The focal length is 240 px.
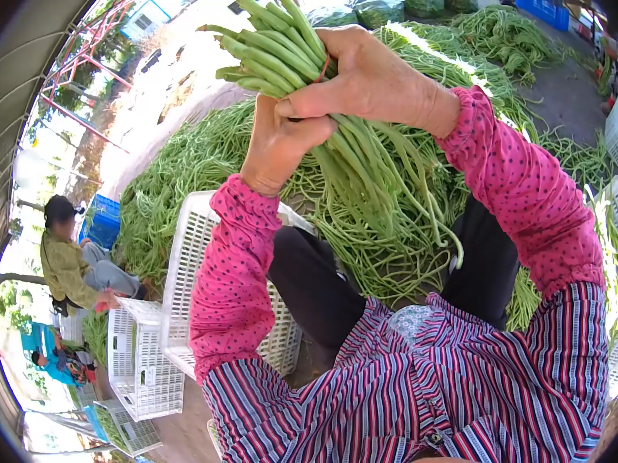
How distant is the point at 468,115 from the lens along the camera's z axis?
11.9 centimetres

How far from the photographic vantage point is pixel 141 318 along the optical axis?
775 mm

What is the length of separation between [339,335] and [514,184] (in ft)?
1.273

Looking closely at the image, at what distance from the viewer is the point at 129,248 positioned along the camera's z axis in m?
1.334

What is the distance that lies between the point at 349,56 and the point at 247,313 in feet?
0.969

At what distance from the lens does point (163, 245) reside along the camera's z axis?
1.113m

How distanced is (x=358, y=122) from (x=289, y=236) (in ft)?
0.862

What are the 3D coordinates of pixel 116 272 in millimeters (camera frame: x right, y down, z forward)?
(-1029, 218, 943)

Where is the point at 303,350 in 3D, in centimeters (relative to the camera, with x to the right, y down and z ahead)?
(-2.0, 42.8, 78.1)

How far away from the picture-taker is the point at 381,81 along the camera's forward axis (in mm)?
122

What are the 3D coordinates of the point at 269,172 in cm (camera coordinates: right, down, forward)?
(-3.2, -4.7, 18.6)

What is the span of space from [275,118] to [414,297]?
73.5cm

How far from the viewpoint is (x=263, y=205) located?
212 millimetres

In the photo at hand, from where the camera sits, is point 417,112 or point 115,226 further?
point 115,226

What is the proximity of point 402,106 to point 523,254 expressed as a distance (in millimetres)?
226

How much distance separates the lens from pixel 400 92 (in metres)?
0.123

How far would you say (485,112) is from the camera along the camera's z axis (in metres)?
0.112

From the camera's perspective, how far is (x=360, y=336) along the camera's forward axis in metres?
0.435

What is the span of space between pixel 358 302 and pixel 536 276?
1.152ft
